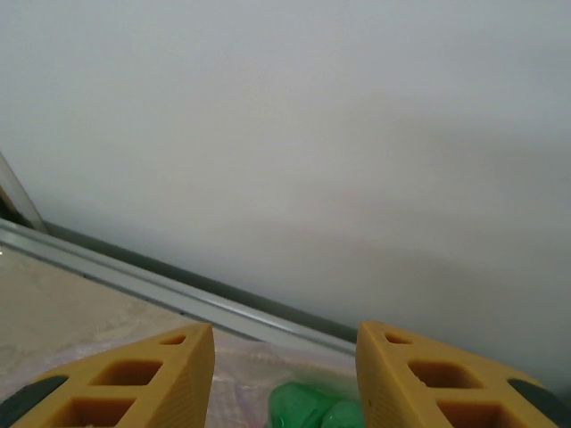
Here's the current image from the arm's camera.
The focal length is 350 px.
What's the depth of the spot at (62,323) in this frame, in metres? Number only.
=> 0.478
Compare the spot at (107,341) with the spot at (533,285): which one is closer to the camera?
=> spot at (533,285)
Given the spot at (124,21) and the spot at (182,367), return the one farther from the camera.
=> spot at (124,21)
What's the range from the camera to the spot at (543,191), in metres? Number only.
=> 0.290
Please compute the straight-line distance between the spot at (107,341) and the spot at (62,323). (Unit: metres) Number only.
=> 0.076
